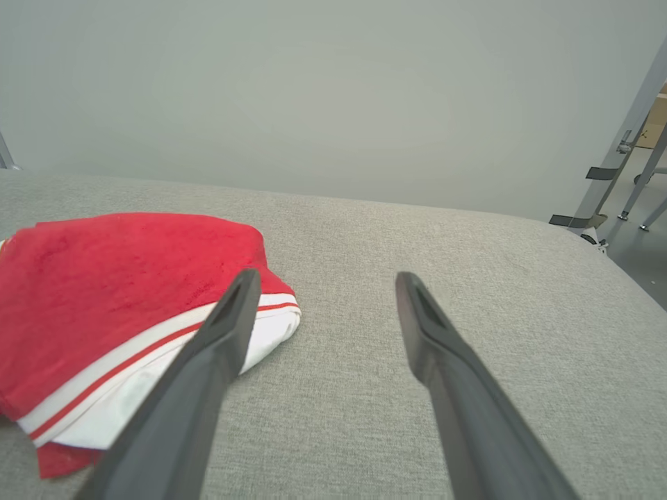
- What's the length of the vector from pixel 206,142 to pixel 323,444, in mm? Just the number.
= 583
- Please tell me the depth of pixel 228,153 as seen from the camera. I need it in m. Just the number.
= 0.626
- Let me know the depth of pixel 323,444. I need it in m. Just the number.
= 0.180
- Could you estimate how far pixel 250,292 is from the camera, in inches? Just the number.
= 3.8
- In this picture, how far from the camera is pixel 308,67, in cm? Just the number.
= 53.1
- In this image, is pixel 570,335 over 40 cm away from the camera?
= no
